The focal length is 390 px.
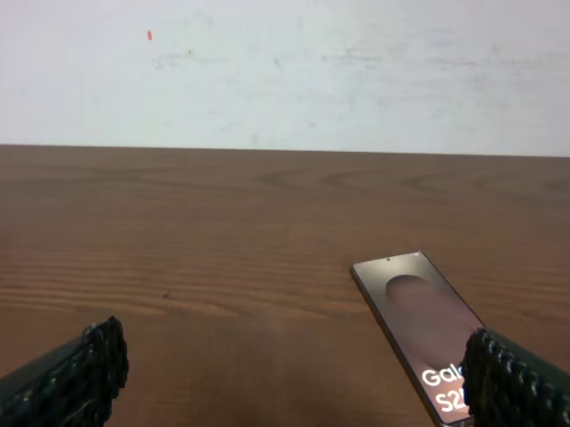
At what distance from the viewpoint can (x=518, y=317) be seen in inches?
12.35

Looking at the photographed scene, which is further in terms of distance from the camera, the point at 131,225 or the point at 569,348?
the point at 131,225

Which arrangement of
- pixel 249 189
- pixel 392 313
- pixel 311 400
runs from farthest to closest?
pixel 249 189
pixel 392 313
pixel 311 400

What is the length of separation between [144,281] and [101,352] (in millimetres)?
281

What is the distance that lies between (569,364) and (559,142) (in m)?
0.436

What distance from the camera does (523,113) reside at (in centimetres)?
56.0

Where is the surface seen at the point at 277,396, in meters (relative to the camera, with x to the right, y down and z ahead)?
(-0.005, 0.123, 0.257)

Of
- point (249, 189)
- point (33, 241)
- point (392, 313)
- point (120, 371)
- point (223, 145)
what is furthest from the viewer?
point (223, 145)

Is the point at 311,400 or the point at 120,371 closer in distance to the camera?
the point at 120,371

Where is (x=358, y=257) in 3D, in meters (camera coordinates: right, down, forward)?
(0.073, 0.044, 0.381)

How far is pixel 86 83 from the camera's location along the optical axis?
562mm

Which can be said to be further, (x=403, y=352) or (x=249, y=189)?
(x=249, y=189)

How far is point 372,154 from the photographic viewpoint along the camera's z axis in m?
0.592

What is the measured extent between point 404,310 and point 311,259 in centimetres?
10.4

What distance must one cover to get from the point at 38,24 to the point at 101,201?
267 millimetres

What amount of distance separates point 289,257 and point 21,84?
1.594 ft

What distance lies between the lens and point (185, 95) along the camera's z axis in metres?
0.566

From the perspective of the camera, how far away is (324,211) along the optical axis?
451 millimetres

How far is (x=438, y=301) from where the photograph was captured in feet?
1.037

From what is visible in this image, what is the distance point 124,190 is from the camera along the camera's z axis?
1.623 ft

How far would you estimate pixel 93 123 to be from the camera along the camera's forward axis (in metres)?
0.595

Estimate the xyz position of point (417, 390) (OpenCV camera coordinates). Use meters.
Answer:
(0.090, 0.121, 0.258)

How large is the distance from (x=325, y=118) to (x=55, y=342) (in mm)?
439
